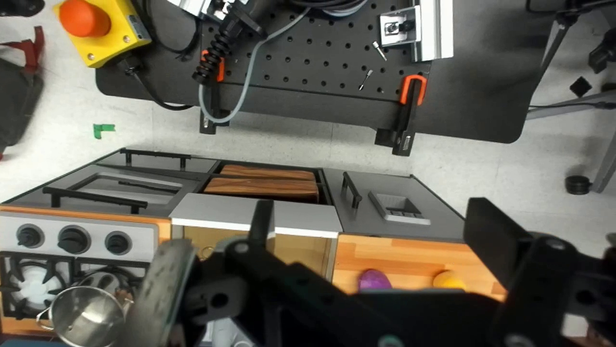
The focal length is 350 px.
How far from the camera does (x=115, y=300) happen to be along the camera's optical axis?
630mm

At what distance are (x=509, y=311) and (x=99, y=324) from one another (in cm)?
78.2

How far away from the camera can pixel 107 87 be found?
1.588ft

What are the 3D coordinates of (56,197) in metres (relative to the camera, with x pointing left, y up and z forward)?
(0.523, -0.049, 0.733)

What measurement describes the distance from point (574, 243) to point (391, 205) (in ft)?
3.222

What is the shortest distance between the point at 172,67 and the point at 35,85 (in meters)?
0.946

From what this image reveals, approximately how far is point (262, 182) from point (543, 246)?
93.8cm

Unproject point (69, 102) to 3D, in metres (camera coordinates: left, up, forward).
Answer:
(0.786, 0.236, 1.163)

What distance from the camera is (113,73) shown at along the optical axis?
1.556 feet

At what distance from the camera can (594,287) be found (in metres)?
0.112

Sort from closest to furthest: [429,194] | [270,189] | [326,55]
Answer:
1. [326,55]
2. [270,189]
3. [429,194]

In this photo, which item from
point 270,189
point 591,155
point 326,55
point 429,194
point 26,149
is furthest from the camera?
point 591,155

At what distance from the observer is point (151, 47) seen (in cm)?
47.2

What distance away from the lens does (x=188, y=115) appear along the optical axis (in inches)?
47.34

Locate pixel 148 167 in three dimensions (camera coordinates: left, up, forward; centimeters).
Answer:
(47.2, 1.9, 104.9)

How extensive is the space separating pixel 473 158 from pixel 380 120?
945 millimetres

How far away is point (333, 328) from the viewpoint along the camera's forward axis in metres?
0.075

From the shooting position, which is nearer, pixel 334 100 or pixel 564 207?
pixel 334 100

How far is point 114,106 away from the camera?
117.5cm

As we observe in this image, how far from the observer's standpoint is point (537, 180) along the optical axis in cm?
133.7

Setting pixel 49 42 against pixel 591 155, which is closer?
pixel 49 42

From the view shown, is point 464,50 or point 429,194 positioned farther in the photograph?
point 429,194

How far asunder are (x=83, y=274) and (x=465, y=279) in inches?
30.20
